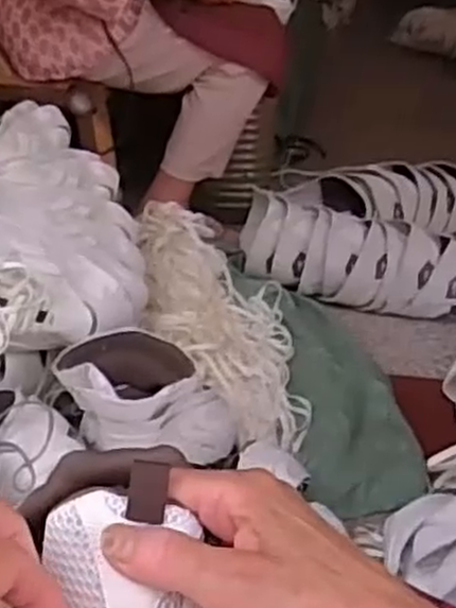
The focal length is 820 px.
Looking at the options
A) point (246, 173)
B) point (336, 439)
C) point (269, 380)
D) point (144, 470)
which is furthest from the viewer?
point (246, 173)

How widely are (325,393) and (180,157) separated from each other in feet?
1.736

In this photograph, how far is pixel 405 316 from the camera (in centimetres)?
132.9

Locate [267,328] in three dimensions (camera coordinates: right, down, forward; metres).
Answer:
(0.061, 0.038, 1.253)

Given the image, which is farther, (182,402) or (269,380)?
(269,380)

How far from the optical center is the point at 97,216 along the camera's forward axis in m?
1.061

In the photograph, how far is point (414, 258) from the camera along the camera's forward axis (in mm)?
1272

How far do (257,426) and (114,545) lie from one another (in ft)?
2.401

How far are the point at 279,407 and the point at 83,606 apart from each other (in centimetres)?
77.2

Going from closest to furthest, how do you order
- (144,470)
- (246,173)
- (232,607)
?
(232,607) → (144,470) → (246,173)

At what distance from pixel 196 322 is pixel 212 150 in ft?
1.265

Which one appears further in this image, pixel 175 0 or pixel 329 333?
pixel 175 0

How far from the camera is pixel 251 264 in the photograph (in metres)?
1.346

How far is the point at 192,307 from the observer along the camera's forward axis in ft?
3.974

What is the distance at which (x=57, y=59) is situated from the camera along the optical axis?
4.476ft

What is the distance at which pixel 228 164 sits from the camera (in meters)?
1.548

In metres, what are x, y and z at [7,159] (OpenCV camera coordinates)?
(-0.281, -0.183, 1.063)

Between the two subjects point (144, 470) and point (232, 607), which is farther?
point (144, 470)

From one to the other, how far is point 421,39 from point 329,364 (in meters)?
1.909

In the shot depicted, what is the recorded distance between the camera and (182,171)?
1.444 meters

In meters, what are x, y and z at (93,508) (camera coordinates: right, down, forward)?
(-0.053, 0.081, 0.322)

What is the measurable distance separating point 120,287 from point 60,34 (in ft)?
1.861

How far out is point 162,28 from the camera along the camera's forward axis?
4.477ft
